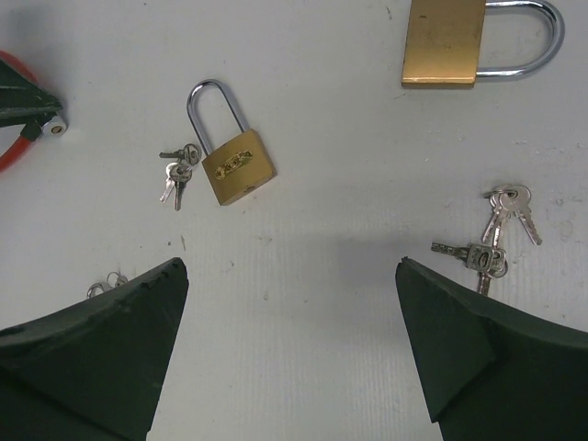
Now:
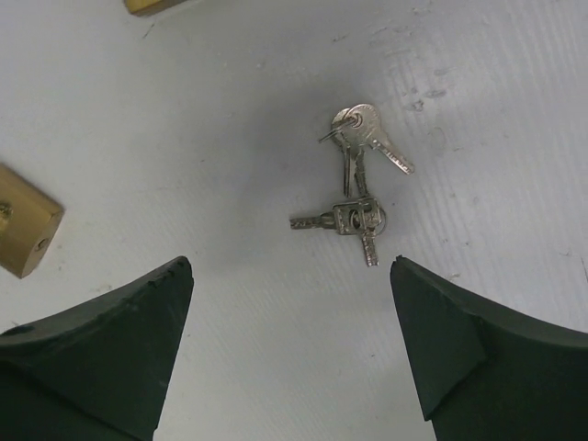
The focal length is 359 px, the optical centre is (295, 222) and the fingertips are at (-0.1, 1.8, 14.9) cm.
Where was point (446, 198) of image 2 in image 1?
[558, 274]
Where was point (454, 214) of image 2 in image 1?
[560, 287]
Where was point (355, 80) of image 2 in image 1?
[521, 170]
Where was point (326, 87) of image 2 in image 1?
[500, 167]
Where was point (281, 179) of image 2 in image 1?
[440, 213]
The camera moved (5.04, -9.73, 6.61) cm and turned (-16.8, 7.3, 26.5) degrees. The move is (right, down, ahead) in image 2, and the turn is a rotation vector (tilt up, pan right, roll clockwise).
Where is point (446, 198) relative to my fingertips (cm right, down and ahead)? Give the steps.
Same point in image 1: (558, 274)
Lens distortion: small
Without the rotation = (558, 274) rotated by (16.8, -7.3, -26.5) degrees = (477, 62)
Parallax in y = 62 − 198 = -136 px
Pixels from centre = 62 − 222 = -160 px
Depth = (focal length × move down − pixels from centre × move ahead) ÷ parallax = (359 × (-9.73) − (-160) × 6.61) ÷ (-136) = (-3493.07 − (-1057.6)) ÷ (-136) = -2435.47 ÷ (-136) = 17.9 cm
Right of the camera = (x − centre x) × depth ÷ focal length = (446 − 295) × 17.9 ÷ 359 = 7.5 cm
Down from the camera = (y − centre y) × depth ÷ focal length = (198 − 222) × 17.9 ÷ 359 = -1.2 cm
Offset = (right, down, depth) − fingertips = (7.5, -1.2, 17.9) − (-0.1, 1.8, 14.9) = (7.6, -3.0, 3.0) cm
Between the fingers? no
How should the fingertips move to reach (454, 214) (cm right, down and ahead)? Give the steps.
Same point in image 1: (560, 287)
Lens distortion: small
Without the rotation = (560, 287) rotated by (16.8, -7.3, -26.5) degrees = (482, 74)
Parallax in y = 74 − 214 = -140 px
Pixels from centre = 74 − 222 = -148 px
Depth = (focal length × move down − pixels from centre × move ahead) ÷ parallax = (359 × (-9.73) − (-148) × 6.61) ÷ (-140) = (-3493.07 − (-978.28)) ÷ (-140) = -2514.79 ÷ (-140) = 18.0 cm
Right of the camera = (x − centre x) × depth ÷ focal length = (454 − 295) × 18.0 ÷ 359 = 8.0 cm
Down from the camera = (y − centre y) × depth ÷ focal length = (214 − 222) × 18.0 ÷ 359 = -0.4 cm
Offset = (right, down, depth) − fingertips = (8.0, -0.4, 18.0) − (-0.1, 1.8, 14.9) = (8.1, -2.2, 3.1) cm
Between the fingers? no
